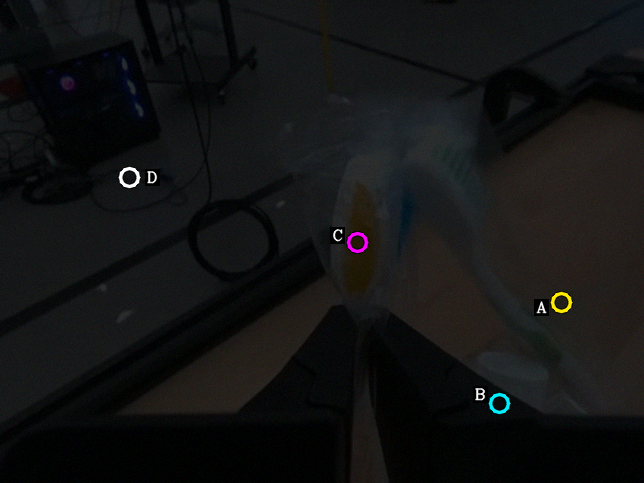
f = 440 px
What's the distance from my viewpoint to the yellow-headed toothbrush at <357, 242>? 9.8 cm
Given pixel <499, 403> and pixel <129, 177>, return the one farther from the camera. pixel <129, 177>
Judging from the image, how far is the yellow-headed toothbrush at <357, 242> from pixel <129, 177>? 209.8 cm
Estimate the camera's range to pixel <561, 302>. 26.3 cm
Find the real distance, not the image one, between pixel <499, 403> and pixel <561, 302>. 23.6 cm
